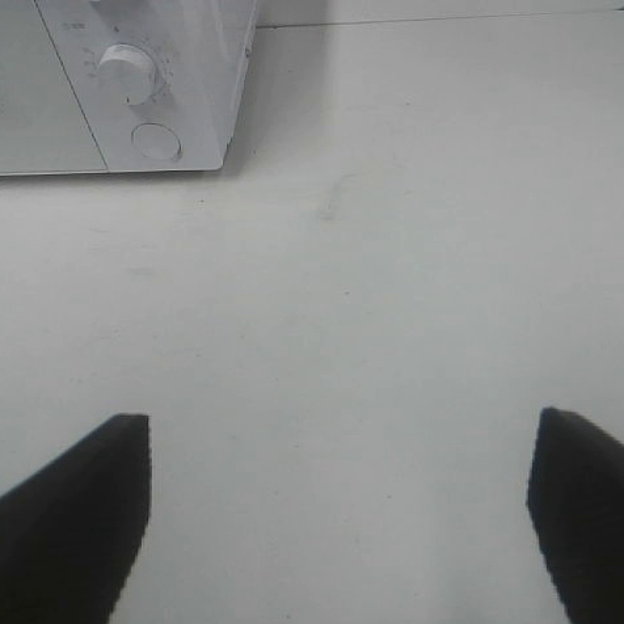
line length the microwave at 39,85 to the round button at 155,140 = 3.3 in
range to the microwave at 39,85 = 18.2 in
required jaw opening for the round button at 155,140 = 1.4 in
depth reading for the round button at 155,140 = 19.5 in
